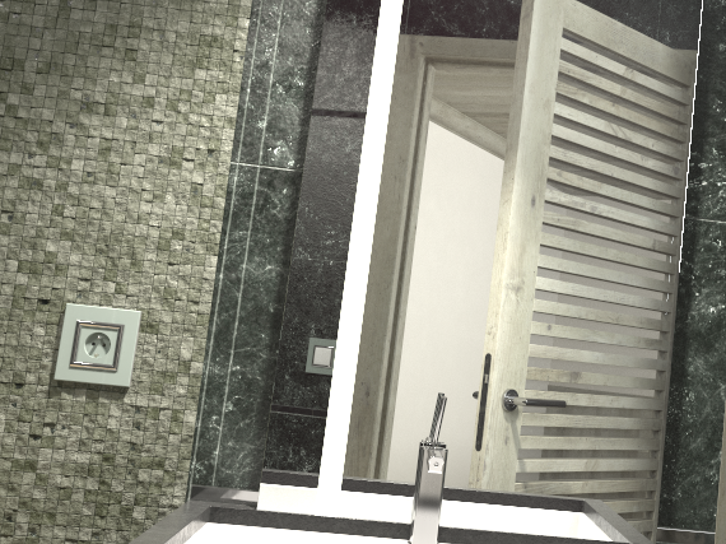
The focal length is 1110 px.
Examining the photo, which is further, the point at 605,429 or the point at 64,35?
the point at 64,35

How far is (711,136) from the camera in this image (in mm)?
1984

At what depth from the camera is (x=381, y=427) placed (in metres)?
1.93

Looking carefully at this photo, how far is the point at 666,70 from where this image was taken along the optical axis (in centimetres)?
195

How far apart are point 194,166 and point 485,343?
60cm

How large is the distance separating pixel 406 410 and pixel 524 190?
0.43 meters

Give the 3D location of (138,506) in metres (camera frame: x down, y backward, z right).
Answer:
(0.39, -1.99, -0.37)

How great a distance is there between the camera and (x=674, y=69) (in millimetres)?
1949

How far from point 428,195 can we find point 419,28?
0.99ft

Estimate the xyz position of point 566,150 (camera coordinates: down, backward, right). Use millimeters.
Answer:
(-215, -1947, 360)

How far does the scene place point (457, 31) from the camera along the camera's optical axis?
1.97 meters

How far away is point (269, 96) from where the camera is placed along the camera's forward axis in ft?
6.64

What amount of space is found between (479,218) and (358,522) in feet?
1.81

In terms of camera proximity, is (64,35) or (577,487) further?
(64,35)

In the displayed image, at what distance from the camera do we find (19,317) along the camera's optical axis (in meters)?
2.01

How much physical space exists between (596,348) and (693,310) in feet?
0.67

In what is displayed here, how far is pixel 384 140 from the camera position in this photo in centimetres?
196

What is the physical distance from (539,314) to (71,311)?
793 millimetres

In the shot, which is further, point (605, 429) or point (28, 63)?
point (28, 63)

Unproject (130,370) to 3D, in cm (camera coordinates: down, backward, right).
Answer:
(16, -199, -38)

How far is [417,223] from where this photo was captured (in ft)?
6.40
